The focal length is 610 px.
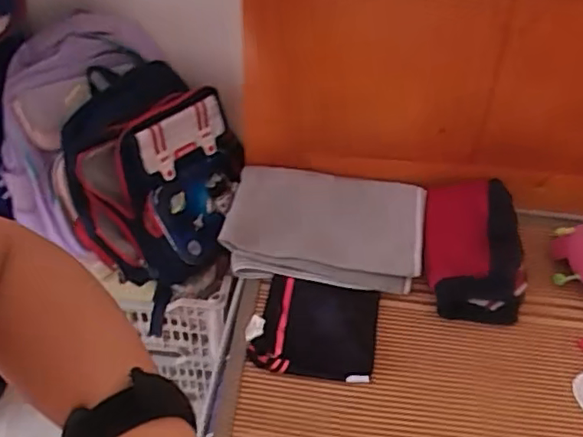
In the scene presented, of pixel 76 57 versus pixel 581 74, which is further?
pixel 76 57

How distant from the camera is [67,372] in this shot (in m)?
0.299

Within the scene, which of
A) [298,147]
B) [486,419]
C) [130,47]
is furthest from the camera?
[298,147]

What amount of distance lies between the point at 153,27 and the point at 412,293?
2.485 feet

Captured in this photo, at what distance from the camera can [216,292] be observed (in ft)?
3.916

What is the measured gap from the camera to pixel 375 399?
0.912 m

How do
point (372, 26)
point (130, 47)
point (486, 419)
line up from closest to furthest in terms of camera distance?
1. point (486, 419)
2. point (372, 26)
3. point (130, 47)

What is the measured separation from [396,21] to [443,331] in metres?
0.519

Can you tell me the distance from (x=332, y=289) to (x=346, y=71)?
404 millimetres

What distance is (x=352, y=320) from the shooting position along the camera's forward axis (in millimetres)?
1056

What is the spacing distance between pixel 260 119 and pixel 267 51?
16.2 centimetres

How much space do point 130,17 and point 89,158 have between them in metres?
0.345

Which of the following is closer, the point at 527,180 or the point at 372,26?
the point at 372,26

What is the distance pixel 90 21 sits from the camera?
43.88 inches

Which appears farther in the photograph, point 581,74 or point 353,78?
point 353,78

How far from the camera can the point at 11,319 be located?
0.306 meters

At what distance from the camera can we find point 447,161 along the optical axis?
1137 millimetres

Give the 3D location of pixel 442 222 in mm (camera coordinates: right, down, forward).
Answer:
(277, 7, 1098)

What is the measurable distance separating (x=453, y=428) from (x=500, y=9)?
641mm

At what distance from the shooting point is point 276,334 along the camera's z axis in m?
0.981

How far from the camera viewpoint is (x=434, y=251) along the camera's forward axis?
107.2cm

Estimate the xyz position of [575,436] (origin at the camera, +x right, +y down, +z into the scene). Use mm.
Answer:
(422, 324, 874)

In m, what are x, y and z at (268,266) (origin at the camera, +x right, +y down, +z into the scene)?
(-0.039, 0.085, 1.063)
